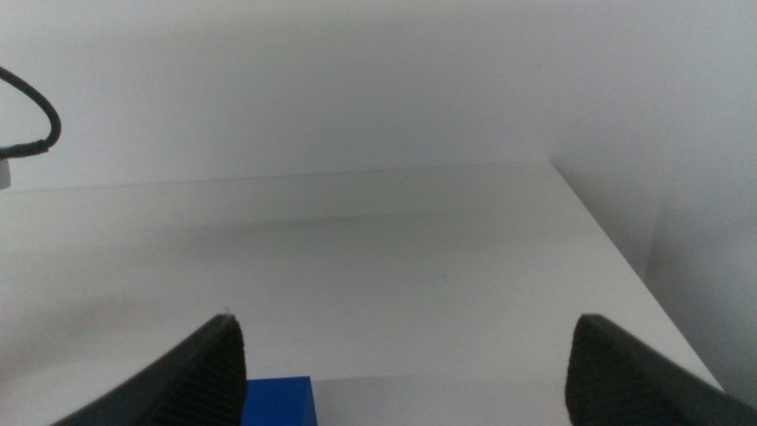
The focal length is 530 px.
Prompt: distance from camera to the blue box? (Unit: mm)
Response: about 274 millimetres

